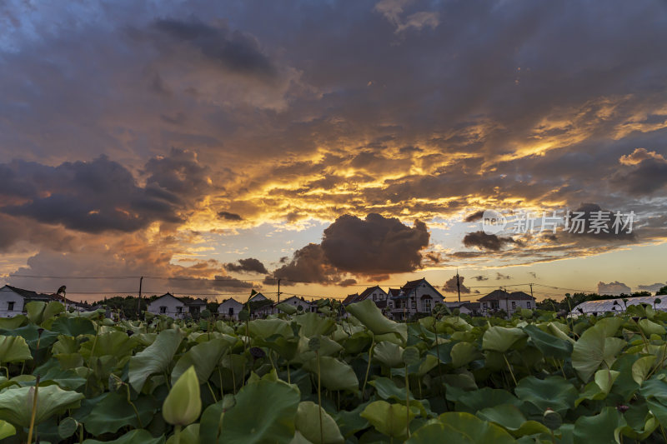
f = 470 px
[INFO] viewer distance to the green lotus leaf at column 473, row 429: 213 centimetres
